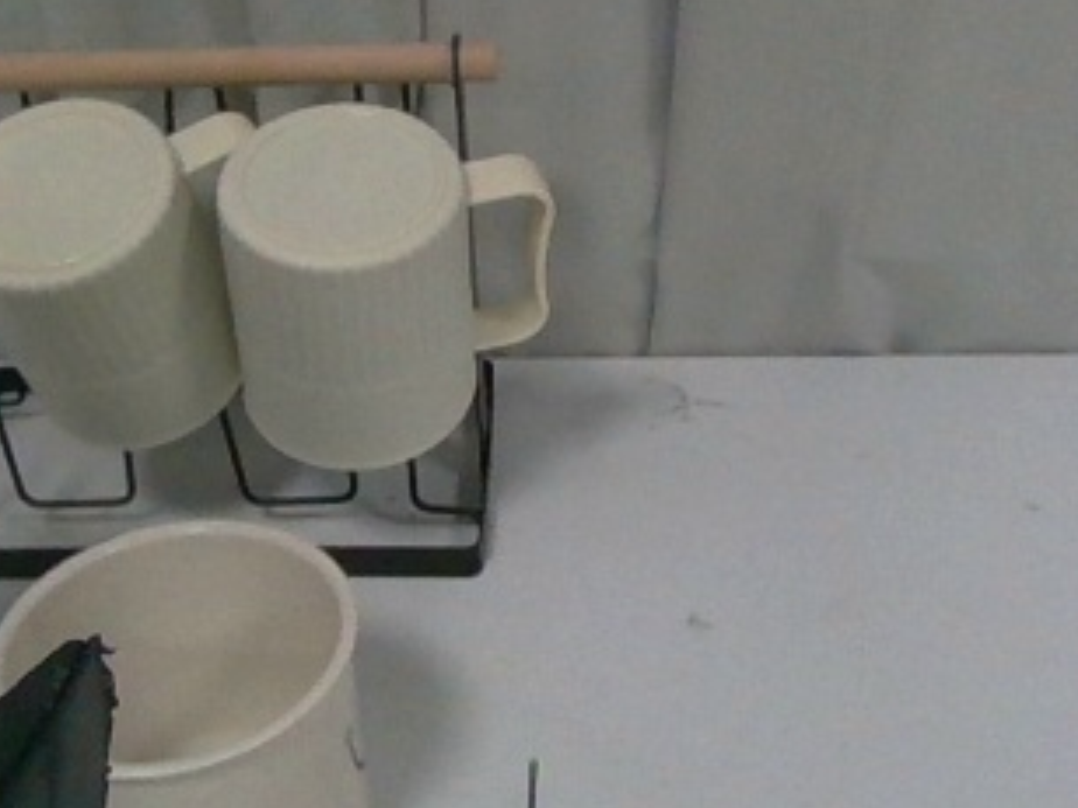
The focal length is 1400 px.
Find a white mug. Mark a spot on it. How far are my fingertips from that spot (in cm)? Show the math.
Where the fingertips would meet: pixel (618, 648), depth ≈ 10.0 cm
White mug: pixel (68, 215), depth ≈ 41.9 cm
Ahead = object depth - fingertip depth = 41.9 - 10.0 = 31.9 cm
Right of the fingertips ≈ -14.1 cm
Down from the fingertips ≈ -5.9 cm
Straight-line distance = √(ahead² + right² + down²) = √(31.9² + (-14.1)² + (-5.9)²) = 35.4 cm
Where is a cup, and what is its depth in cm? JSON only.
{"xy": [222, 624], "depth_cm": 40.7}
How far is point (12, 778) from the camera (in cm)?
8.2
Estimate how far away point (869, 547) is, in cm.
51.6
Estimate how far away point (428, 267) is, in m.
0.419
